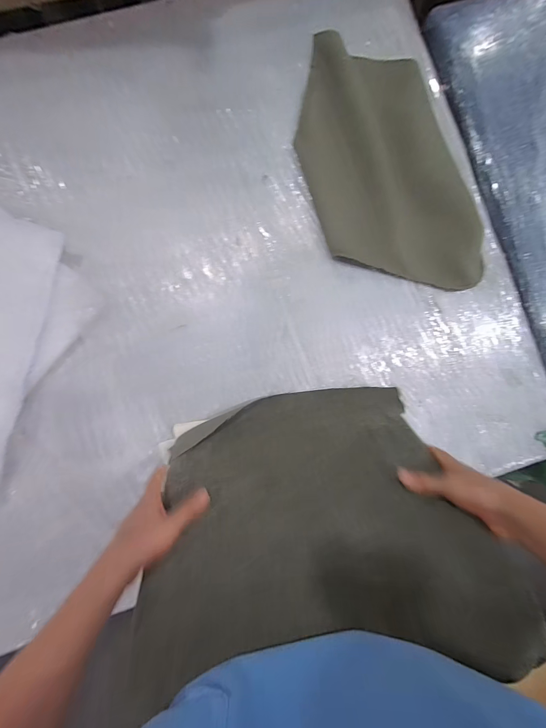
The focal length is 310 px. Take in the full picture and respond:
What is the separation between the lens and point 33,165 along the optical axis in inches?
24.96

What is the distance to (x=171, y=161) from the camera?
653mm

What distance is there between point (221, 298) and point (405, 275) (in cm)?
38.6

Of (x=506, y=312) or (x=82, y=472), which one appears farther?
(x=506, y=312)

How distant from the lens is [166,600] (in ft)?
1.147

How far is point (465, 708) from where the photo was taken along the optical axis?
197mm

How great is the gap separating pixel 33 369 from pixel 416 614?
70.4cm

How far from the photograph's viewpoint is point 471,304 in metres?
0.650

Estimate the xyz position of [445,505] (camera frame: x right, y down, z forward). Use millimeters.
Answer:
(233, 191, 419)

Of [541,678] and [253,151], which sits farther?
[541,678]

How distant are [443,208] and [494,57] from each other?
1.246 ft

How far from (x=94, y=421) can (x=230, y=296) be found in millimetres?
361

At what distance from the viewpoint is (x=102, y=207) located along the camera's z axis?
0.638 meters

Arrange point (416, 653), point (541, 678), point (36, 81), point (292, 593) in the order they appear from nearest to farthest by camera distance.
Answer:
point (416, 653), point (292, 593), point (36, 81), point (541, 678)

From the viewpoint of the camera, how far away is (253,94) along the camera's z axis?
66.8cm

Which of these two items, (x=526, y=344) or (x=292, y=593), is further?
(x=526, y=344)

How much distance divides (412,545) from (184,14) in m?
1.085

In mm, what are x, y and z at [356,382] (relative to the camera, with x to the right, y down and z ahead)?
(172, 38, 641)

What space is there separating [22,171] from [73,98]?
0.618 feet

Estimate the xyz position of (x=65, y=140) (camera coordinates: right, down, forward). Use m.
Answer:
(-0.427, -0.460, 0.640)

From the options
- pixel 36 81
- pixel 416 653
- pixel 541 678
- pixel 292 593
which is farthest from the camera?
pixel 541 678

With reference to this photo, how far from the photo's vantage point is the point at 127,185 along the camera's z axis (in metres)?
0.645

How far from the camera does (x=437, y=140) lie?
652 millimetres
